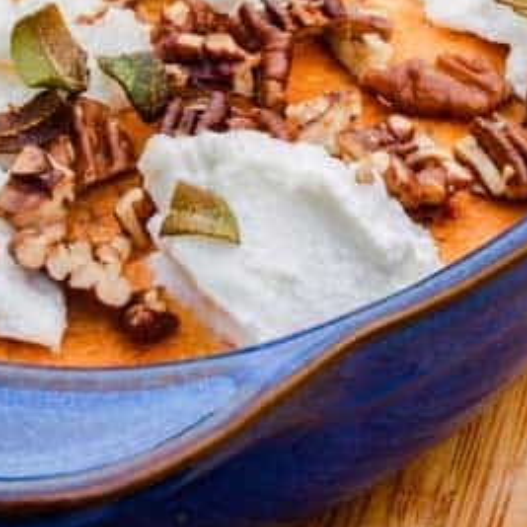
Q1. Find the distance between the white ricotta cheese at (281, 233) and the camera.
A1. 63.0 centimetres.

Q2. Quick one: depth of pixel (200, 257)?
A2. 62.7 centimetres.

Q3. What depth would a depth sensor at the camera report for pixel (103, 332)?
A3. 63.6 centimetres.

